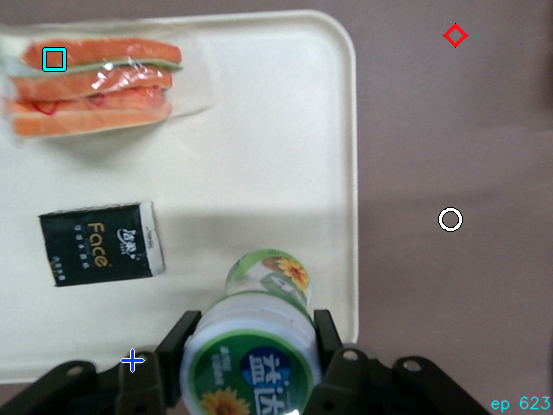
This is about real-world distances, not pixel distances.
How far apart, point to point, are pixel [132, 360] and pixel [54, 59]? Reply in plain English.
Somewhere around 137 mm.
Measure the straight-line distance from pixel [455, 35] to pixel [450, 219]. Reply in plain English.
Looks like 134 mm.
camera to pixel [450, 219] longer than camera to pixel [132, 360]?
yes
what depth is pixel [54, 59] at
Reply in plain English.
The camera is 150 mm from pixel [54, 59].
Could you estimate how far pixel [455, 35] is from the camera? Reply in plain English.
234 mm.
